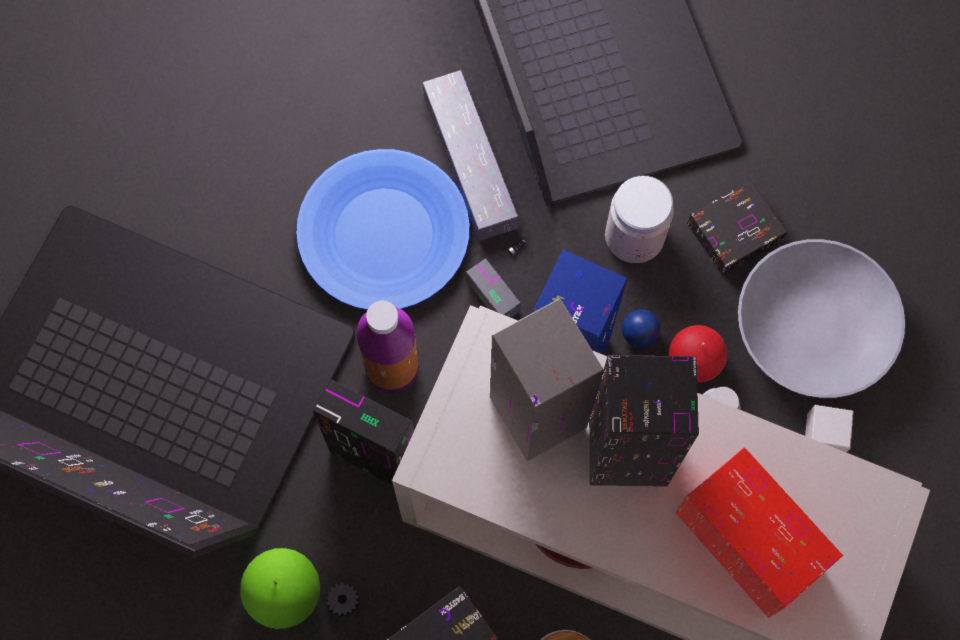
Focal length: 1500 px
Between the plate near (383, 229) and the gear near (347, 604), how far is it (meters)? Tell me briefly.
Answer:
I get 0.41m.
how far the jar near (639, 219) from the box near (362, 431)
In meters, please. Tell me briefly.
Answer:
Estimated: 0.38m.
The jar near (639, 219) less wide than 0.03m? Yes or no?
Answer:
No.
